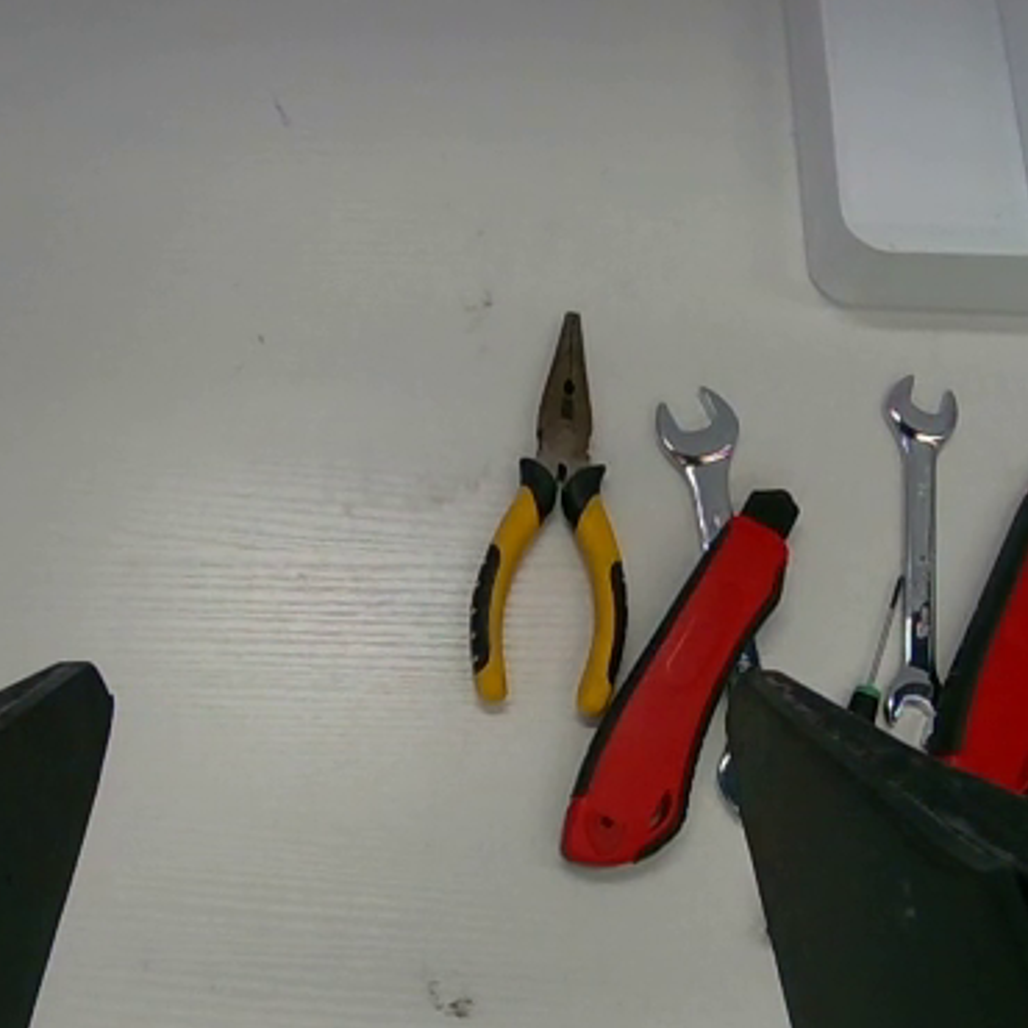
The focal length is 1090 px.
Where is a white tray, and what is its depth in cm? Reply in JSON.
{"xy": [968, 282], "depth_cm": 43.3}
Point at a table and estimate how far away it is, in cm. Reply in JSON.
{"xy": [137, 220], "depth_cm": 46.2}
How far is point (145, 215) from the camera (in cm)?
46.2
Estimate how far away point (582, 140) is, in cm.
47.7
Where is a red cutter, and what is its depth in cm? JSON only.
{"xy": [679, 693], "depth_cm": 37.6}
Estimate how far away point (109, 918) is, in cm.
37.5
